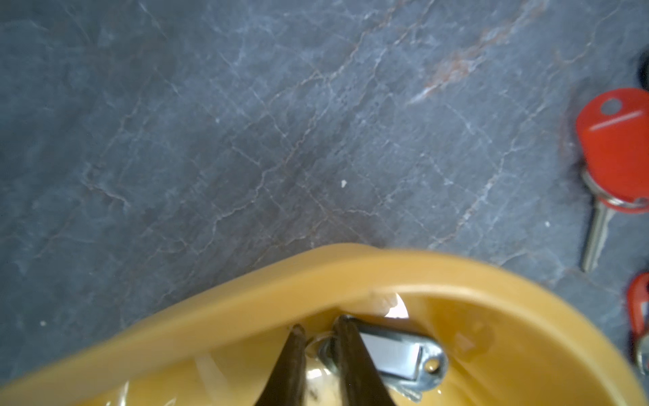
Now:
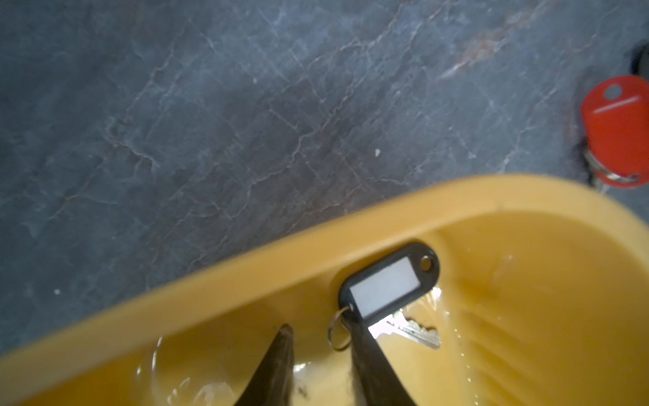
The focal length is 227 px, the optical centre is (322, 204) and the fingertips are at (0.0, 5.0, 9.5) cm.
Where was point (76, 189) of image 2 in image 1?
[58, 229]
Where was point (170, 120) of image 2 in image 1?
[139, 163]
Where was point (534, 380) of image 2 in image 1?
out of view
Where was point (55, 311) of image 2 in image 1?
[41, 341]
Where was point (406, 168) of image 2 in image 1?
[375, 198]
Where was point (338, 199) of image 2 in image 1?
[304, 232]
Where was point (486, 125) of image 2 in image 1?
[464, 149]
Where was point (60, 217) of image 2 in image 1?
[44, 255]
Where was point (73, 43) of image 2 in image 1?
[54, 99]
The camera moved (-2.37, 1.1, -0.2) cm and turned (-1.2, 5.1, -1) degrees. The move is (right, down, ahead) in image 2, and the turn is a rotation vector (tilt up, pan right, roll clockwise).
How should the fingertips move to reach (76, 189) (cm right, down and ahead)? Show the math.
Match in image 1: (58, 229)
Lens distortion: small
With the camera's turn undone = (58, 229) rotated by (1.2, -5.1, 1) degrees = (5, 222)
Disparity in x = 5 - 76 = -71 px
Pixels from centre = 5 - 322 = -317 px
Depth = (focal length · move right - pixels from centre · move ahead) / disparity = (227 · (-2.37) - (-317) · (-0.2)) / (-71) = (-537.99 - 63.4) / (-71) = -601.39 / (-71) = 8.5 cm
Right of the camera = (x - centre x) · depth / focal length = (76 - 322) · 8.5 / 227 = -9.2 cm
Down from the camera = (y - centre y) · depth / focal length = (189 - 204) · 8.5 / 227 = -0.6 cm
Offset = (right, down, depth) - fingertips = (-9.2, -0.6, 8.5) - (0.0, 5.0, 9.5) = (-9.2, -5.6, -1.0) cm
Between the fingers? no
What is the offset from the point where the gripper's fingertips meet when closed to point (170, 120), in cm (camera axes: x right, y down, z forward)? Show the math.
Match in image 1: (139, 163)
Lens distortion: small
With the camera's turn undone = (139, 163) rotated by (1.2, -5.1, 1) degrees = (103, 151)
Disparity in x = 103 - 170 = -67 px
Pixels from centre = 103 - 322 = -219 px
Depth = (focal length · move right - pixels from centre · move ahead) / disparity = (227 · (-2.37) - (-219) · (-0.2)) / (-67) = (-537.99 - 43.8) / (-67) = -581.79 / (-67) = 8.7 cm
Right of the camera ≈ -5.8 cm
Down from the camera ≈ -3.0 cm
Offset = (right, down, depth) - fingertips = (-5.8, -3.0, 8.7) - (0.0, 5.0, 9.5) = (-5.8, -8.0, -0.8) cm
Between the fingers? no
